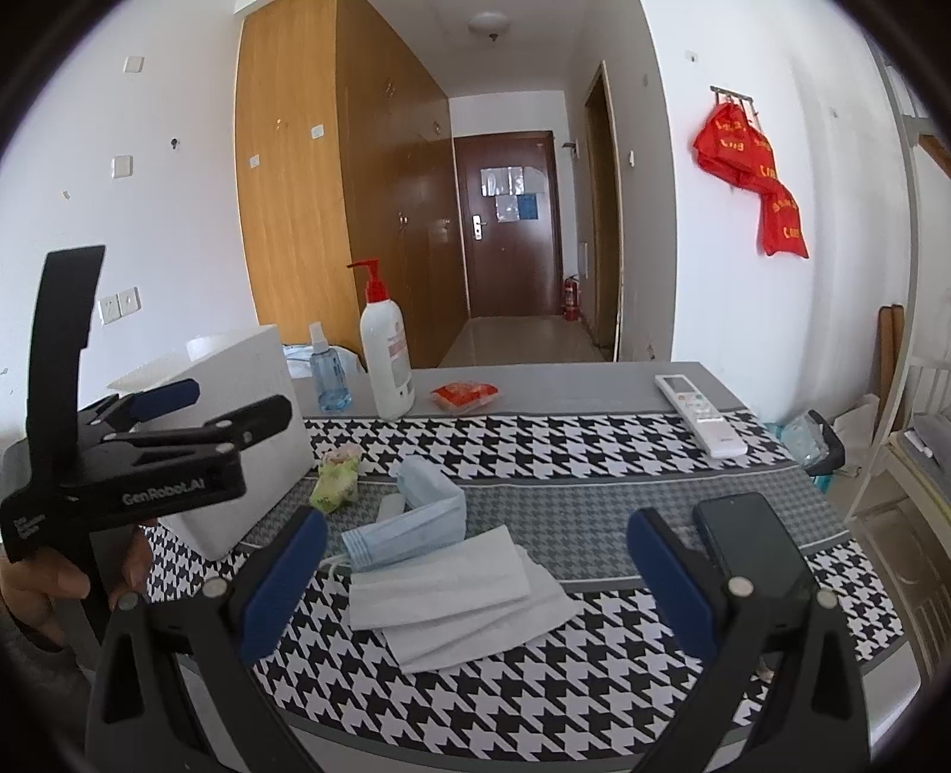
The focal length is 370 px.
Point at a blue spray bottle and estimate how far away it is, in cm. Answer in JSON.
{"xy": [328, 375], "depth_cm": 47.6}
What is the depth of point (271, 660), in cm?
16.8
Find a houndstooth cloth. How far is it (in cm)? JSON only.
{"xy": [535, 440], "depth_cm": 38.4}
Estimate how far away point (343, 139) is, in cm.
115.2
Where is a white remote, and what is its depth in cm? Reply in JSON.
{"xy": [702, 417], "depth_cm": 34.9}
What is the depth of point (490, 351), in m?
2.928
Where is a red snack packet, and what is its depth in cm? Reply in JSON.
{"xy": [465, 396], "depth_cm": 44.4}
